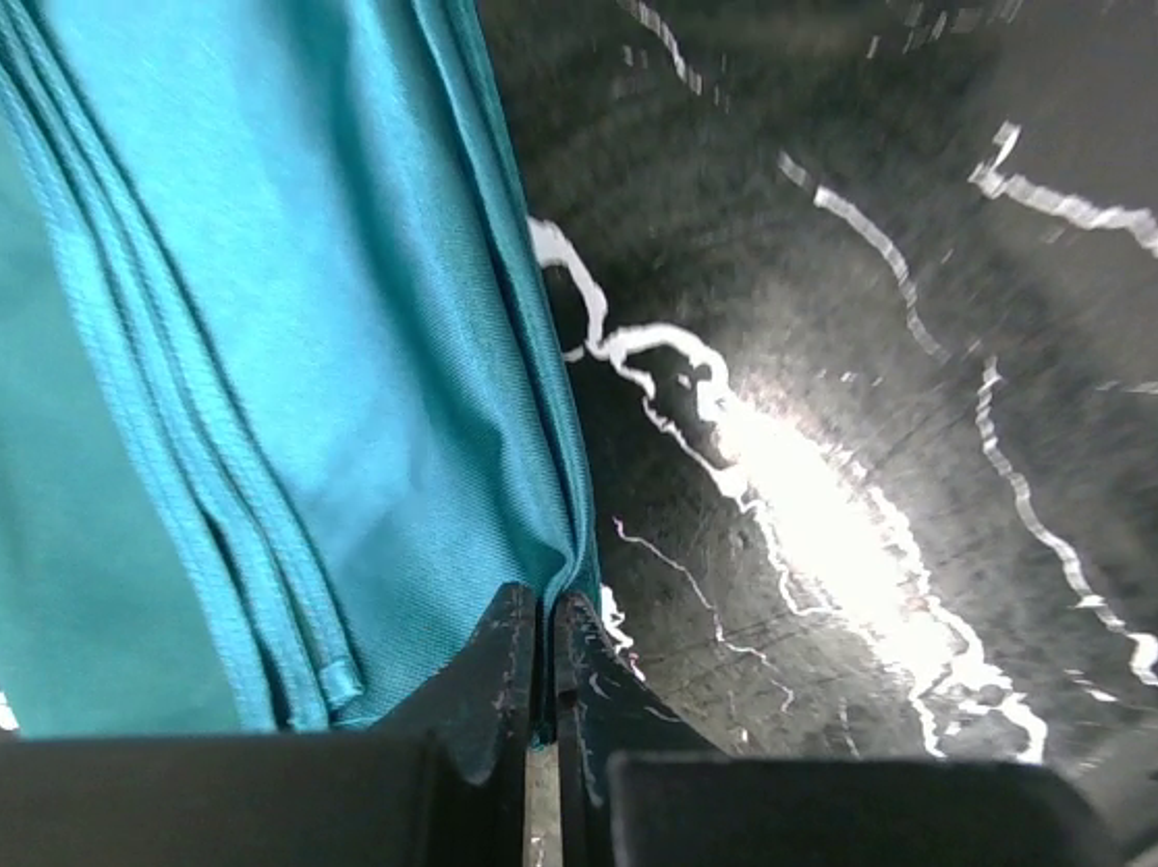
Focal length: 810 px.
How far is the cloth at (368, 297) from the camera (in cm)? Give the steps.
True size ~ 10.1 cm
Edges: (99, 382), (529, 247)
Size in the image = sqrt((529 - 99)**2 + (382 - 247)**2) = 451 px
Depth = focal length * true size / size in the image = 810 * 10.1 / 451 = 18.1 cm
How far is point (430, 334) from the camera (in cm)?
16.8
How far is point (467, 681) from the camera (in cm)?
8.9
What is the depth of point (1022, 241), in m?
0.165
